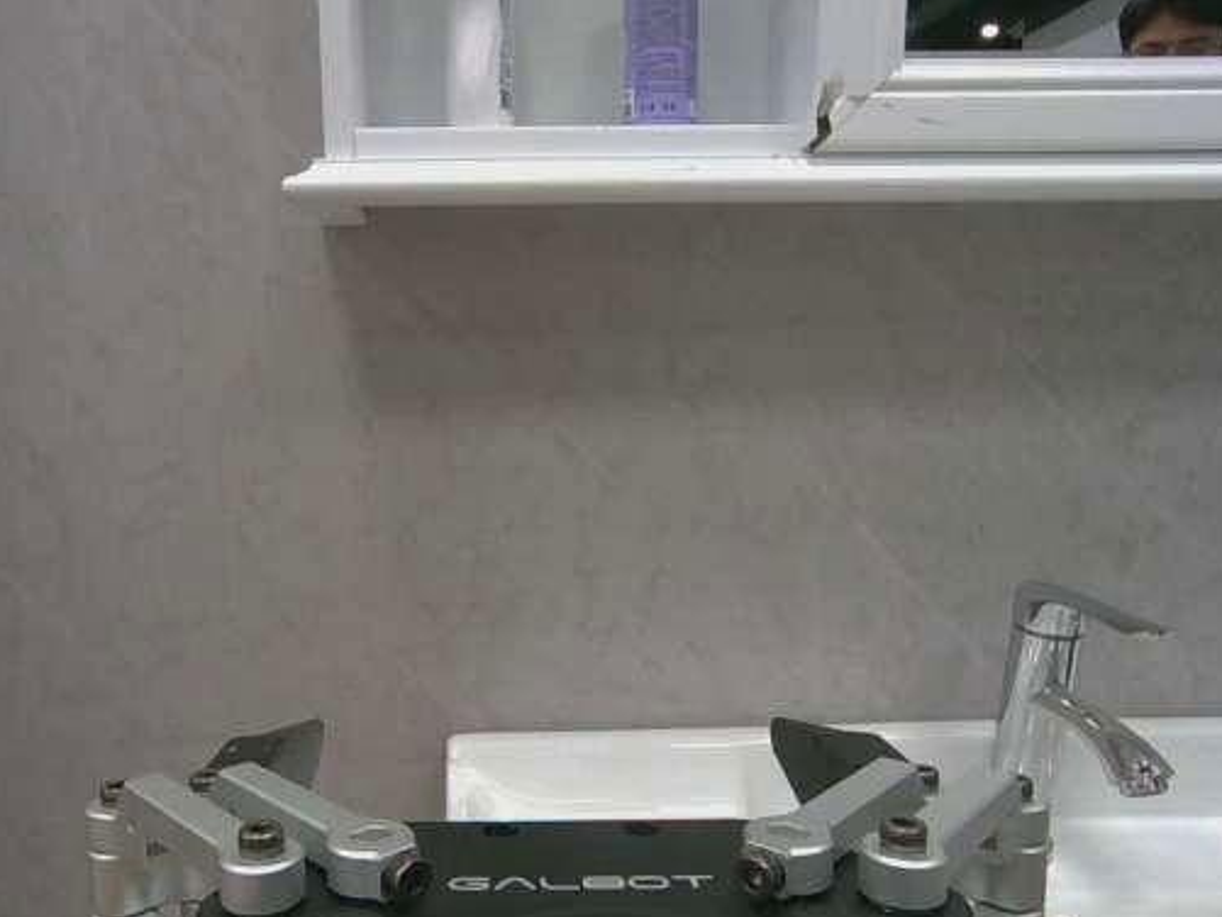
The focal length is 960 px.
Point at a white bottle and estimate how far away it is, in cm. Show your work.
Pixel: (481, 101)
Endpoints: (450, 23), (511, 22)
Span in the image = √((511 - 450)² + (23 - 22)²) = 61 px
Physical span ≈ 3.6 cm
Distance from the camera = focal length · physical span / span in the image = 960 · 3.6 / 61 = 56.7 cm
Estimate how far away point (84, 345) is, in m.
0.669
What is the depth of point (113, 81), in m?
0.637
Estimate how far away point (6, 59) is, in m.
0.634
